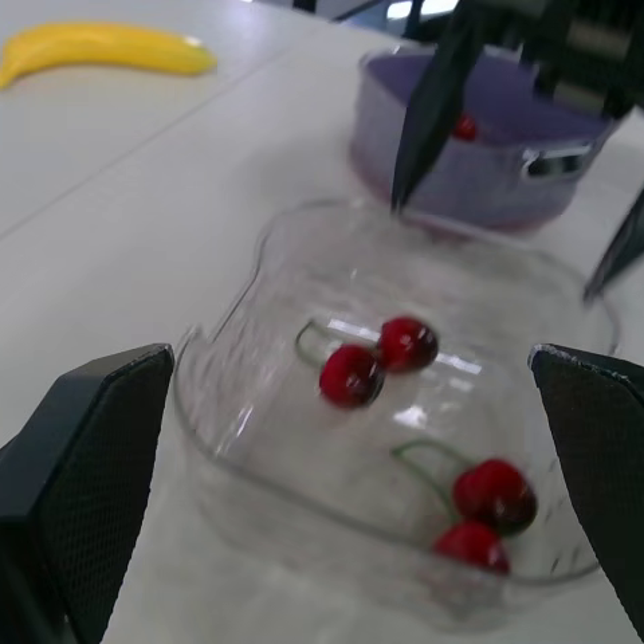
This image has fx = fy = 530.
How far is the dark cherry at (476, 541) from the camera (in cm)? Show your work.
Physical size ≈ 1.5 cm
Opposite edges: (470, 562), (482, 524)
Size in the image = √((482 - 470)² + (562 - 524)²) = 40 px
Depth = focal length · physical size / size in the image = 530 · 1.5 / 40 = 19.9 cm
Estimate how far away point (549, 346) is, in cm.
9.9
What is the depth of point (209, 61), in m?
0.488
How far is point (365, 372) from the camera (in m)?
0.244
